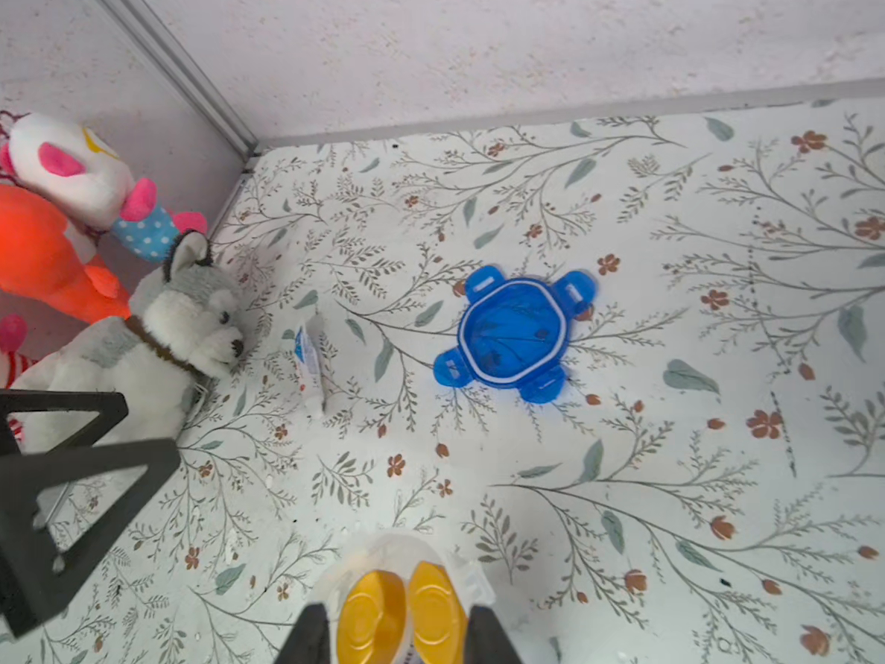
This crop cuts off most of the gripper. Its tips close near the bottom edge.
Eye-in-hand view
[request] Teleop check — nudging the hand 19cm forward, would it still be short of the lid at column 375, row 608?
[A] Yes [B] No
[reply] B
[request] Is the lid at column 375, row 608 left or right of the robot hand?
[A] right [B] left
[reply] B
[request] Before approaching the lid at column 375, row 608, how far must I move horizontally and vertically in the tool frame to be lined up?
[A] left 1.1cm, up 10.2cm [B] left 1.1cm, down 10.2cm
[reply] B
